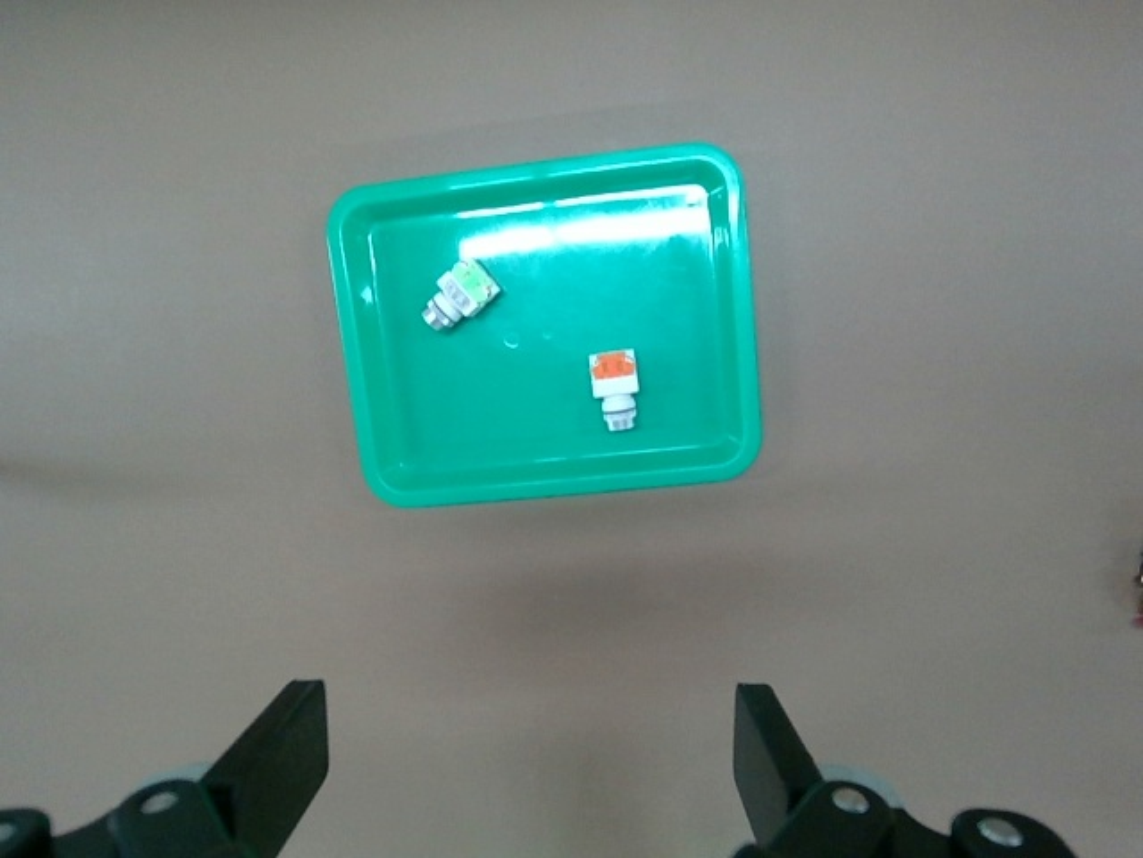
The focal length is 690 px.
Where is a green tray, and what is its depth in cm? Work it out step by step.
Location: (613, 251)
Edges: (345, 354), (751, 306)
Apparent size = sqrt((751 - 345)**2 + (354 - 306)**2) = 409 px
True size ~ 32.8 cm
Distance from the camera = focal length * true size / apparent size = 690 * 32.8 / 409 = 55.3 cm
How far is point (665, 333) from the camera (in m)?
0.572
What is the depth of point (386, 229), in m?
0.576
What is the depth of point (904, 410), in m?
0.567
